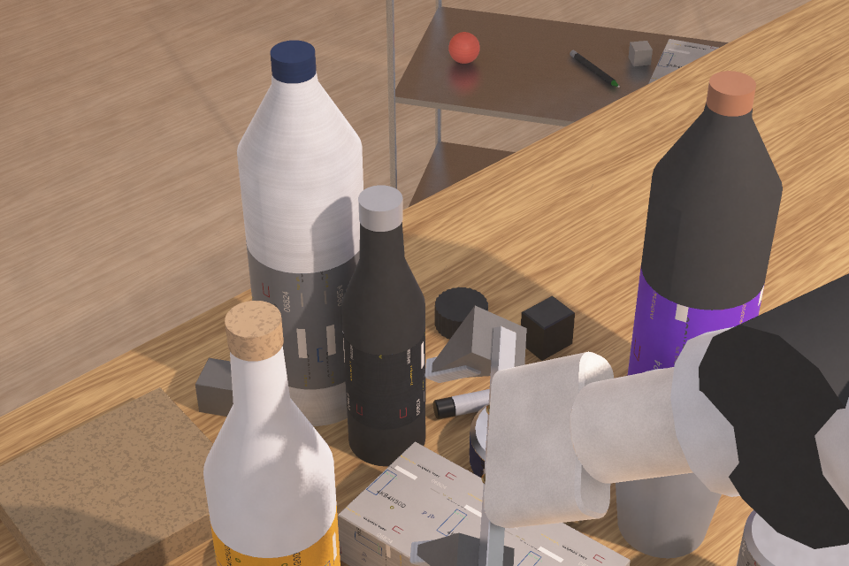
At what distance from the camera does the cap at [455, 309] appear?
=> Roughly 118.8 cm from the viewpoint.
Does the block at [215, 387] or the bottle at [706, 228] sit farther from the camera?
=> The block lies farther out.
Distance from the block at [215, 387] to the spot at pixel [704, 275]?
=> Looks like 38.9 cm.
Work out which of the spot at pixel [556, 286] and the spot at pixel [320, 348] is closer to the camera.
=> the spot at pixel [320, 348]
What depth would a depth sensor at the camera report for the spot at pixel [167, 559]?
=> It's 100.6 cm away.
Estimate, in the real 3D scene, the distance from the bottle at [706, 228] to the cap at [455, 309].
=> It's about 30.1 cm.
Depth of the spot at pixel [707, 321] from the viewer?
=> It's roughly 99.0 cm from the lens.
